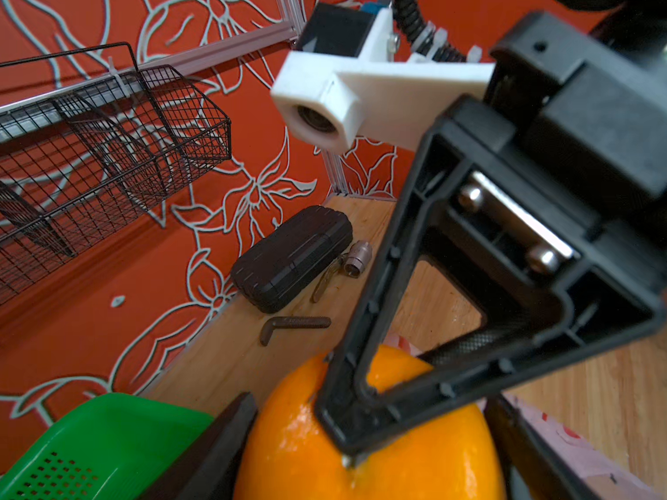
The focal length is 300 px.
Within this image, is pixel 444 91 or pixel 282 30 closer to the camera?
pixel 444 91

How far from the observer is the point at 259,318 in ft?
1.920

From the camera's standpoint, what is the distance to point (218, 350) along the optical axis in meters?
0.558

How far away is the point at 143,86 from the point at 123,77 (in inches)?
0.92

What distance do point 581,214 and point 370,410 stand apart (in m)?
0.065

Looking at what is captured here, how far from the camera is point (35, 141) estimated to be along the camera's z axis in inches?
16.16

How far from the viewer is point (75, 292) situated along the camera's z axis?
47.7 cm

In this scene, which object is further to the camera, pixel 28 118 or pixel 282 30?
pixel 282 30

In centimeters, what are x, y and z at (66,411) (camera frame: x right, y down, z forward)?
(-38.3, 21.8, 49.1)

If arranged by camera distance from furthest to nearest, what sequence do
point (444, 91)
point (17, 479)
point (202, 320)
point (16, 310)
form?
point (202, 320) > point (16, 310) > point (17, 479) > point (444, 91)

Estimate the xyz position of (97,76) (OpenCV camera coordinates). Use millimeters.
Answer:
(-320, -223, 439)

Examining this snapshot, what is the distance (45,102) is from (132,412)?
0.365 metres

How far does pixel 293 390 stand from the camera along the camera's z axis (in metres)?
0.083

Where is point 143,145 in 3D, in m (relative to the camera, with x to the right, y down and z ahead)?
(-0.296, -0.157, 0.503)

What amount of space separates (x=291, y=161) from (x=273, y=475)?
74.7cm

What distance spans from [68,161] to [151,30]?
223 millimetres

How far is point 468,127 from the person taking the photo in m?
0.068

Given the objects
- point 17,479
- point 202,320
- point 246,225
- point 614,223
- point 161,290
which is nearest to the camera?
point 614,223

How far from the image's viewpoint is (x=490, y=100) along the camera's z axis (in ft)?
0.244

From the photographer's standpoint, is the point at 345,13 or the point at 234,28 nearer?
the point at 345,13

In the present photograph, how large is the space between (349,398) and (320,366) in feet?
0.045

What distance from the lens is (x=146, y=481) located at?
42.4cm

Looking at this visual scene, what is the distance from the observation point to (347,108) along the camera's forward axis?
11.3cm
